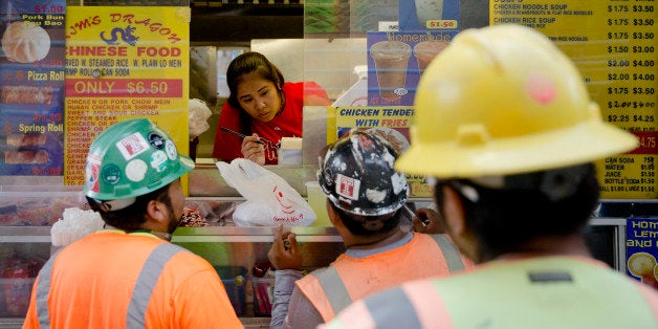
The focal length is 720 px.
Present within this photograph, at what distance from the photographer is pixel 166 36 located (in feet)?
11.6

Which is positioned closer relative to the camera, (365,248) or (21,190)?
(365,248)

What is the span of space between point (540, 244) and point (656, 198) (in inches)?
95.5

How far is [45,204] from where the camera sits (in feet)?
10.4

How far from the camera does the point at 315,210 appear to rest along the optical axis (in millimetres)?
3209

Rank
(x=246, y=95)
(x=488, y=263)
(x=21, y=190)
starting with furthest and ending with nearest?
1. (x=246, y=95)
2. (x=21, y=190)
3. (x=488, y=263)

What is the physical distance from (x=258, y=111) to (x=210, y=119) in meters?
1.30

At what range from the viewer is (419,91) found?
136cm

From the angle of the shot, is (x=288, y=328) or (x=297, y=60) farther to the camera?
(x=297, y=60)

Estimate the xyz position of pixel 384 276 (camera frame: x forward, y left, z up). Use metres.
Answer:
(2.28, -0.17, -0.35)

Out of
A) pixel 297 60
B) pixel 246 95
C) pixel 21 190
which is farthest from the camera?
pixel 297 60

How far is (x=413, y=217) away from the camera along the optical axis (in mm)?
2961

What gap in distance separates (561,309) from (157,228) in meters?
1.56

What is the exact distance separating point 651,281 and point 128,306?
233 centimetres

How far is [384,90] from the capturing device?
11.0 ft

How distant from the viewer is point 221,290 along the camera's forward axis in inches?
85.7

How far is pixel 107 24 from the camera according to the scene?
139 inches

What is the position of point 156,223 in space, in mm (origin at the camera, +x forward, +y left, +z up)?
(2389, 575, -197)

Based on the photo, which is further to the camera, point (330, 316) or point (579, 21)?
point (579, 21)

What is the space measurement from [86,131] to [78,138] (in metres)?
0.05

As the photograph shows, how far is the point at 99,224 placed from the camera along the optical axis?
9.23ft

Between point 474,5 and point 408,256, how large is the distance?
164 cm

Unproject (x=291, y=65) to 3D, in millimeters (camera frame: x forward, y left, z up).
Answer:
(5883, 305, 813)
